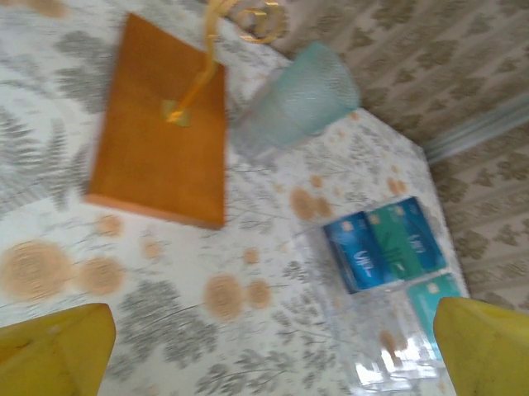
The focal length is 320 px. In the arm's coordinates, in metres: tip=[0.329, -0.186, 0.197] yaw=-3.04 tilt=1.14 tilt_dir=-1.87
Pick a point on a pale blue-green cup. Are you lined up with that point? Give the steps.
Pale blue-green cup: at (302, 100)
Where the gripper would land if lowered vertically: (94, 358)
Error right in the image ≈ 0.099 m
Error up in the image ≈ 0.219 m
Image right, in the arm's axes = (cos(yaw), sin(yaw)) = (cos(-3.04), sin(-3.04)) = (-0.995, -0.101)
Image up, in the arm's axes = (-sin(yaw), cos(yaw)) = (0.101, -0.995)
Move = error right × image right + error up × image up = 0.099 × (-0.995, -0.101) + 0.219 × (0.101, -0.995) = (-0.076, -0.228) m
New position = tip + move = (0.329, -0.186) + (-0.076, -0.228) = (0.253, -0.414) m
Distance to move = √((-0.076)² + (-0.228)²) = 0.240 m
Lined up (within 0.02 m)? 0.240 ≥ 0.02, so no
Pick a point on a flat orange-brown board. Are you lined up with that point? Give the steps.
Flat orange-brown board: at (157, 157)
Where the gripper would land if lowered vertically: (94, 358)
Error right in the image ≈ 0.006 m
Error up in the image ≈ 0.160 m
Image right, in the arm's axes = (cos(yaw), sin(yaw)) = (cos(-3.04), sin(-3.04)) = (-0.995, -0.101)
Image up, in the arm's axes = (-sin(yaw), cos(yaw)) = (0.101, -0.995)
Move = error right × image right + error up × image up = 0.006 × (-0.995, -0.101) + 0.160 × (0.101, -0.995) = (0.010, -0.160) m
New position = tip + move = (0.329, -0.186) + (0.010, -0.160) = (0.339, -0.346) m
Distance to move = √(0.010² + (-0.160)²) = 0.160 m
Lined up (within 0.02 m)? 0.160 ≥ 0.02, so no
